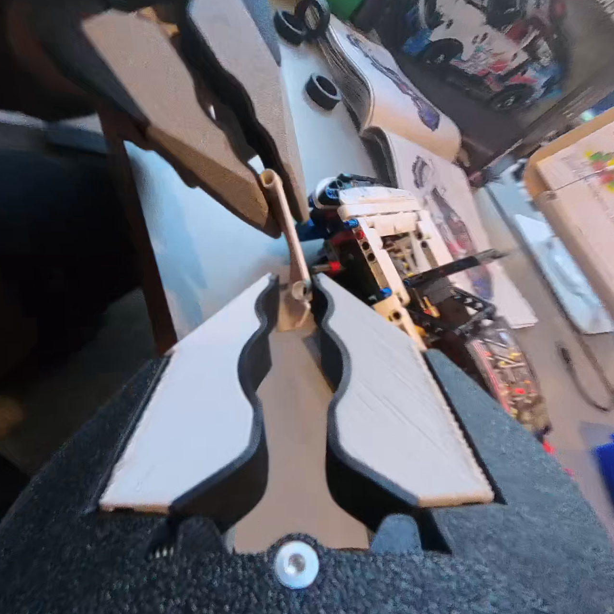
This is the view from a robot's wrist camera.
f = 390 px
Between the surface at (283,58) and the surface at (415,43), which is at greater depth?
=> surface at (415,43)
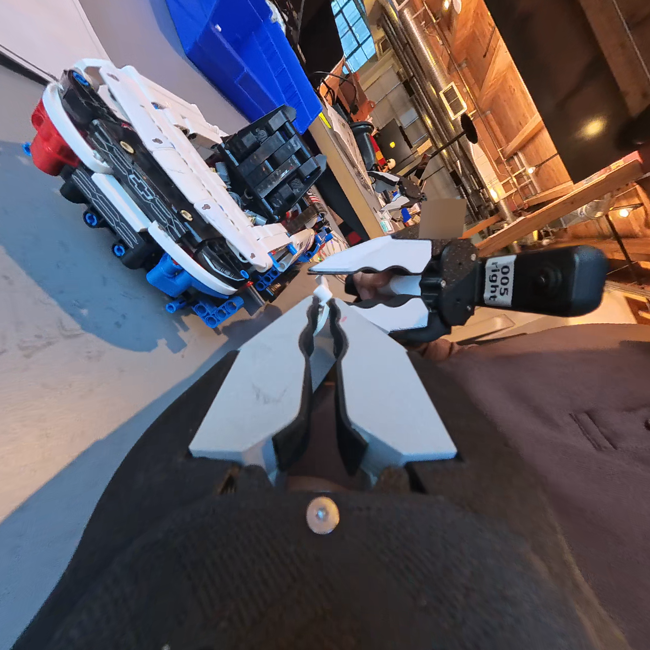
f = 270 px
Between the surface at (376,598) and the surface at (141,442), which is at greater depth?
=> surface at (141,442)
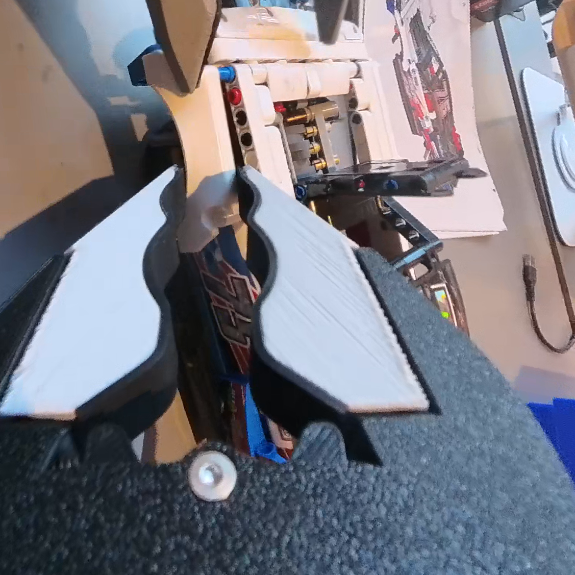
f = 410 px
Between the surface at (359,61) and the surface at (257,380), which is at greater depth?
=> surface at (359,61)
